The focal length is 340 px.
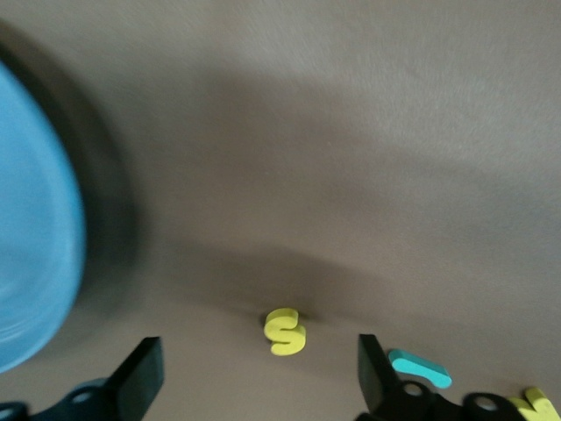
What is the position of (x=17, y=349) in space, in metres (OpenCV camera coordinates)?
(-0.144, 0.074, 0.184)

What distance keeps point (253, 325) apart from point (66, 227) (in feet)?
0.366

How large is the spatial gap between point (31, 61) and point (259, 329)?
0.175 metres

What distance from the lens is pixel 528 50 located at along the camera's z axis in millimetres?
141

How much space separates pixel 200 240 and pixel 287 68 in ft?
0.311

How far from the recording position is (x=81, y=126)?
16.4cm

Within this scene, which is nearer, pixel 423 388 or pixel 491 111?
pixel 423 388

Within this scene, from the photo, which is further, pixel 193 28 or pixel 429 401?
pixel 193 28

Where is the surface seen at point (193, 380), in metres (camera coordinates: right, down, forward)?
(-0.055, 0.102, 0.207)

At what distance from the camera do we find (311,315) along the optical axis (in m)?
0.188

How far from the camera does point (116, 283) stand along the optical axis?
0.624 feet

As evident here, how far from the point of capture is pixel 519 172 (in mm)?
157

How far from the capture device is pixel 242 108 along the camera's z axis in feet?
0.515

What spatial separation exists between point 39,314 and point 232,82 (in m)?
0.163

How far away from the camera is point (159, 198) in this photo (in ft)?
0.567

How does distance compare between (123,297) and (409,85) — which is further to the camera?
(123,297)

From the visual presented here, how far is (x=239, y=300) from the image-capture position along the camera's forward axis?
0.188 m
